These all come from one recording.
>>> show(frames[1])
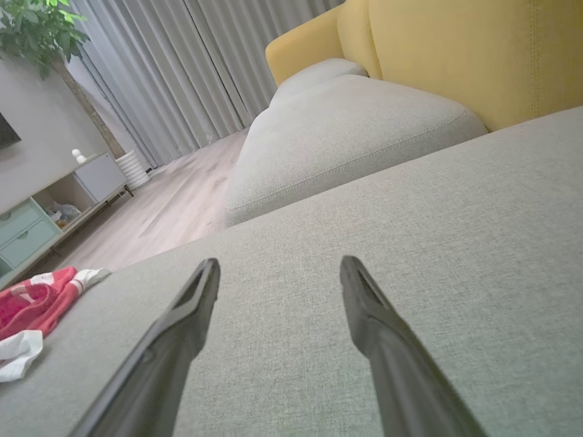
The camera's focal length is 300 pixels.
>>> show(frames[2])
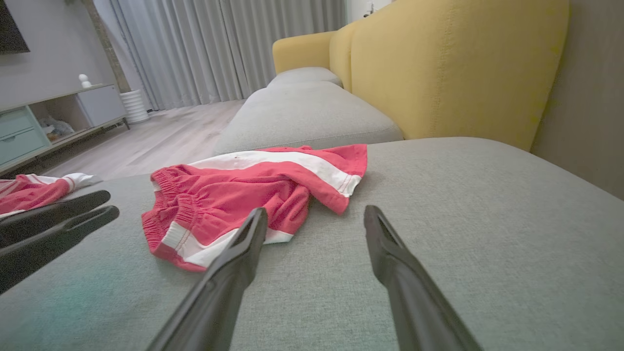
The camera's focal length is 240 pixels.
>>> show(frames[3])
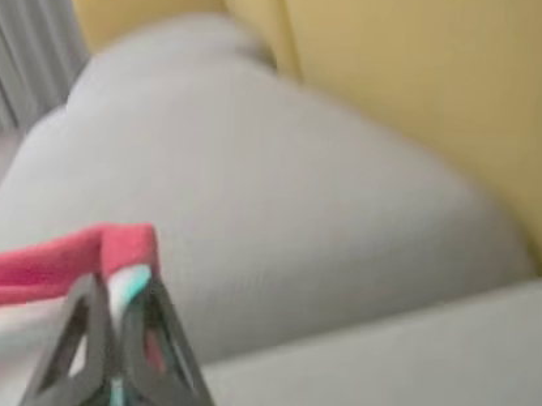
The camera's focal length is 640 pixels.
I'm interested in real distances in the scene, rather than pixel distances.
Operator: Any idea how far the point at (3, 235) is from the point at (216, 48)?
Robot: 110.7 centimeters
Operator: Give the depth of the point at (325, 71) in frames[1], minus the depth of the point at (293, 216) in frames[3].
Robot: 128.9 centimeters
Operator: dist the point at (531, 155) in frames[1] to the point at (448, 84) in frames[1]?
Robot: 51.5 centimeters
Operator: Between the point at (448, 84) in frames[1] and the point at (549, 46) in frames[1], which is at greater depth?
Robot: the point at (448, 84) in frames[1]
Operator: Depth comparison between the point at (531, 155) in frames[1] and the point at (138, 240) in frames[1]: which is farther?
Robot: the point at (138, 240) in frames[1]
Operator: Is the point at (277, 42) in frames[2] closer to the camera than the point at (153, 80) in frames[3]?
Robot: no
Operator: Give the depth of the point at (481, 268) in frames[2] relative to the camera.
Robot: 20.2 centimeters
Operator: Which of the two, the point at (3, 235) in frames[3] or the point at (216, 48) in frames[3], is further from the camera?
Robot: the point at (216, 48) in frames[3]
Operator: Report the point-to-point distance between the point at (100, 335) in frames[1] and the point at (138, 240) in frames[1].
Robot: 163.8 centimeters
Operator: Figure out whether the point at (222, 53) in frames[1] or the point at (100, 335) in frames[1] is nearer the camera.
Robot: the point at (100, 335) in frames[1]
